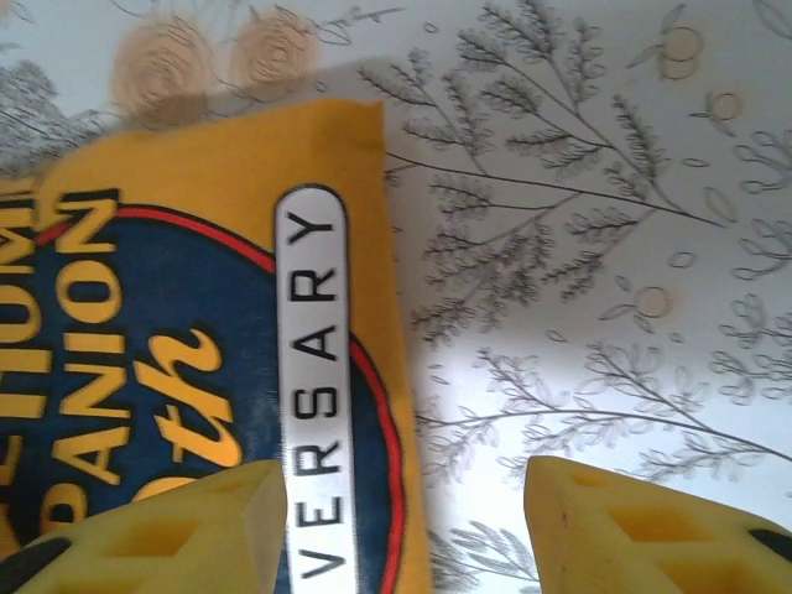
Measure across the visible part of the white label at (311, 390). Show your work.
Physical size ≈ 1.8 cm
Opposite edges: (279, 391), (350, 389)
Apparent size = √((350 - 279)² + (391 - 389)²) = 71 px
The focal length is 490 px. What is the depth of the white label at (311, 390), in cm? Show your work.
Depth = focal length · physical size / apparent size = 490 · 1.8 / 71 = 12.4 cm
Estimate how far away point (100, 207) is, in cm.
13.4
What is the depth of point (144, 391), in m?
0.13
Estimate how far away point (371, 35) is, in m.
0.15
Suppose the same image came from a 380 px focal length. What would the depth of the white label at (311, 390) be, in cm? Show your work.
Depth = focal length · physical size / apparent size = 380 · 1.8 / 71 = 9.6 cm
